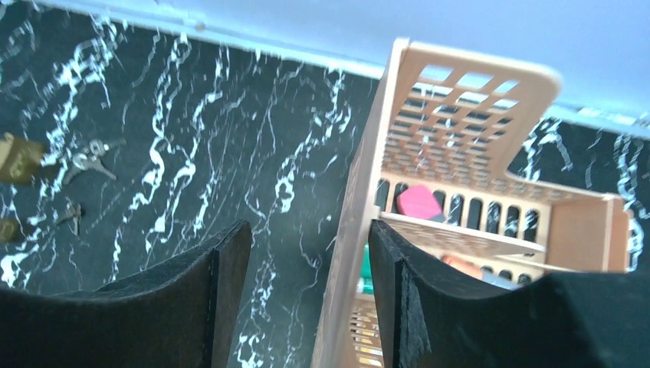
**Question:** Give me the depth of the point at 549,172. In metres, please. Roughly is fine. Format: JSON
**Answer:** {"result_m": 0.42}

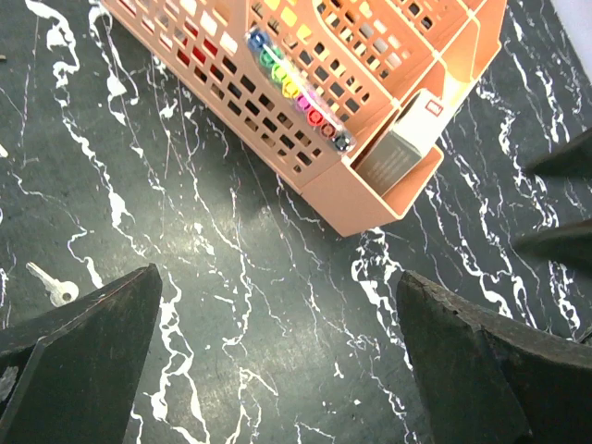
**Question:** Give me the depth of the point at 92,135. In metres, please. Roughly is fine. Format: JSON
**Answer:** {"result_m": 0.33}

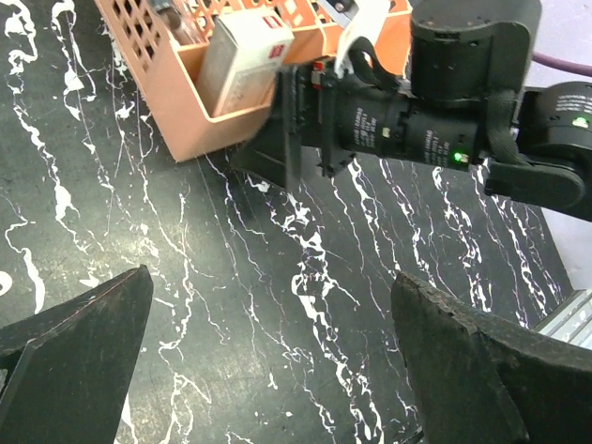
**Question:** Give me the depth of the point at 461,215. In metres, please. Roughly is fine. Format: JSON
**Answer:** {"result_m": 0.60}

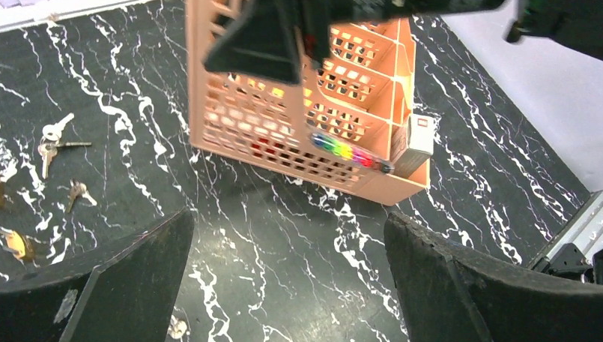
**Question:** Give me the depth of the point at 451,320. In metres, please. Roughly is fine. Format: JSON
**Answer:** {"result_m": 0.09}

